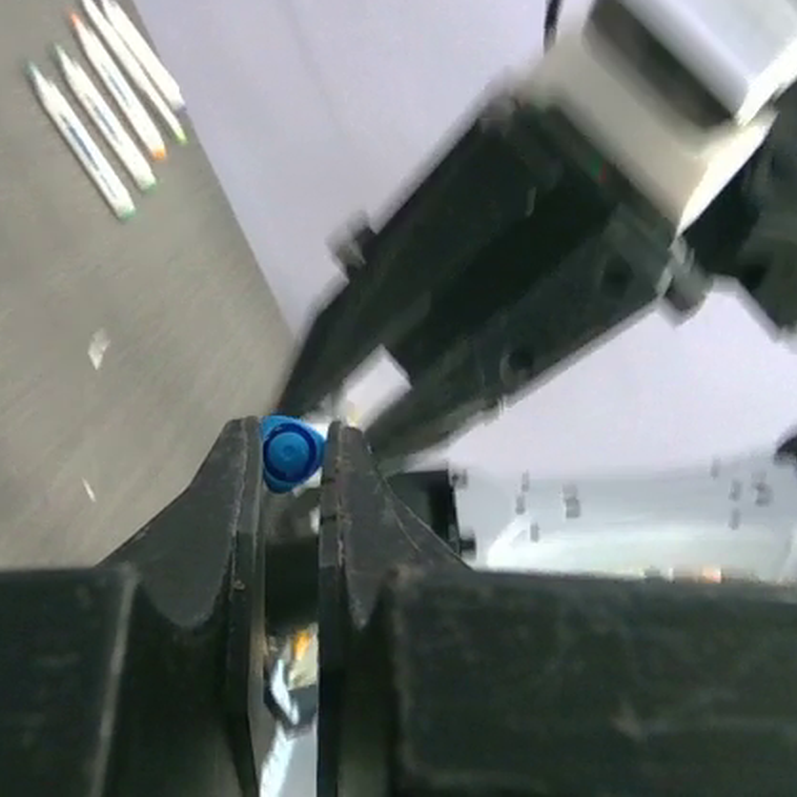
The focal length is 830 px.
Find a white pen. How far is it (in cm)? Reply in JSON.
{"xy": [56, 105], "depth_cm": 51.8}
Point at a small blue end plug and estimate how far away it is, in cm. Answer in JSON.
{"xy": [292, 443], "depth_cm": 12.9}
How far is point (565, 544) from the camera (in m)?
0.47
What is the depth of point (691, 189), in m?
0.20
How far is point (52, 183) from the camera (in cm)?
49.4
